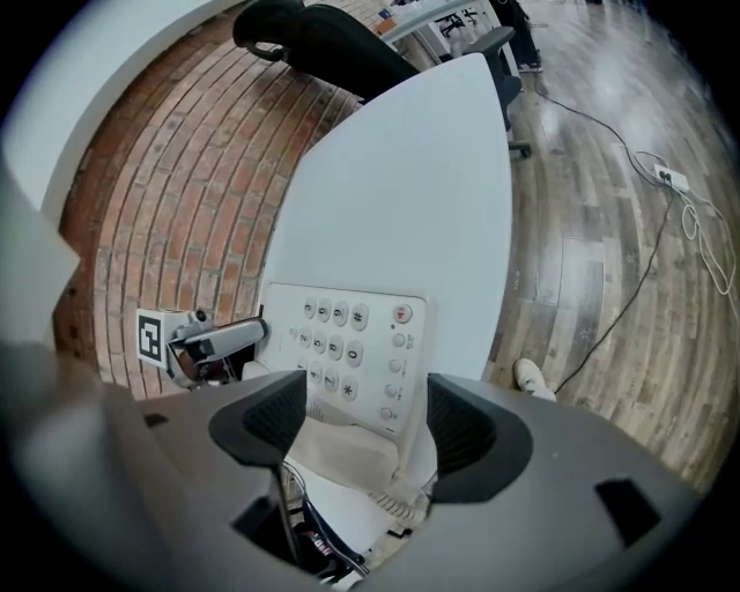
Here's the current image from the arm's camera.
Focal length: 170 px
closer to viewer the spot at 398,152 vs the keypad at 346,340	the keypad at 346,340
closer to viewer the spot at 458,157 vs the spot at 335,209	the spot at 458,157
closer to viewer the spot at 334,163 vs the spot at 453,245	the spot at 453,245
the spot at 362,361 depth estimate	13 cm
